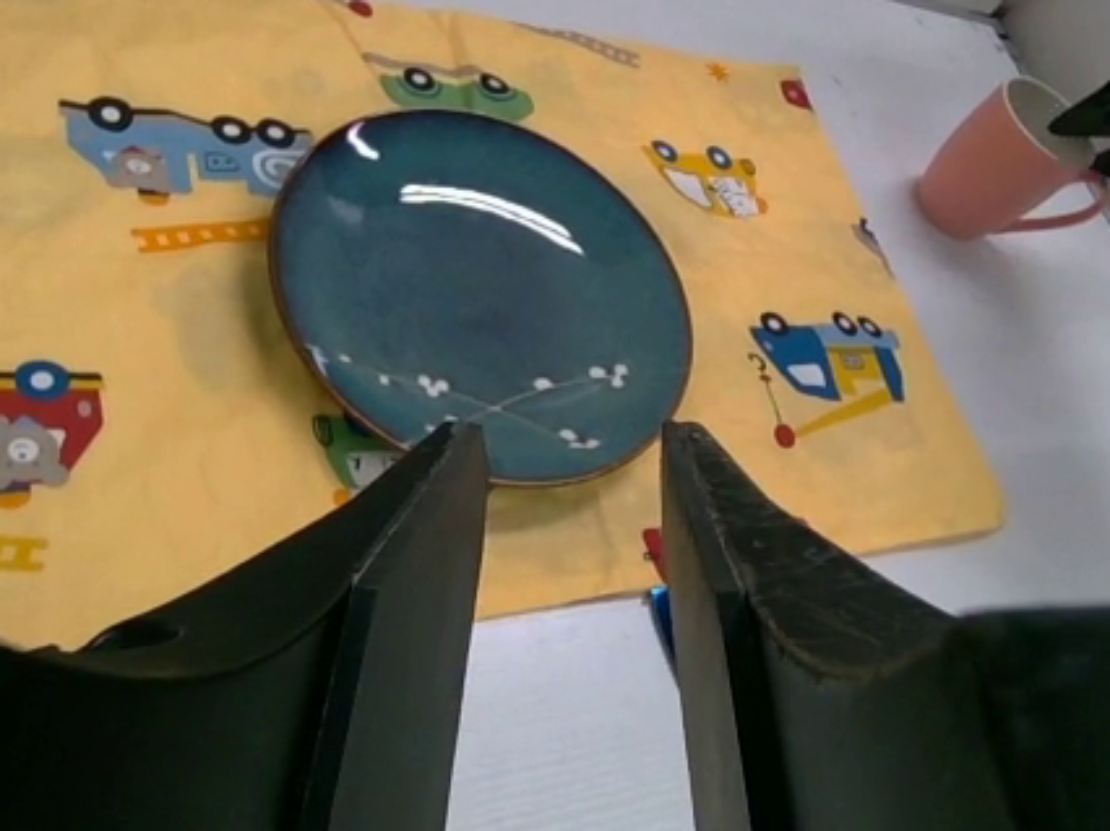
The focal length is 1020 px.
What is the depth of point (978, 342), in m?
0.69
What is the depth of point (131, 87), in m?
0.48
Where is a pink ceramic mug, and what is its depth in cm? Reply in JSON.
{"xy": [1001, 162], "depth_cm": 68.3}
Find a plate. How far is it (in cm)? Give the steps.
Pixel: (470, 274)
Opposite edges: (274, 218), (688, 370)
Apparent size = sqrt((688 - 274)^2 + (370 - 218)^2) = 441 px
True size: about 21.1 cm
Depth = focal length * true size / apparent size = 1020 * 21.1 / 441 = 48.8 cm
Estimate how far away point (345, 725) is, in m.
0.08
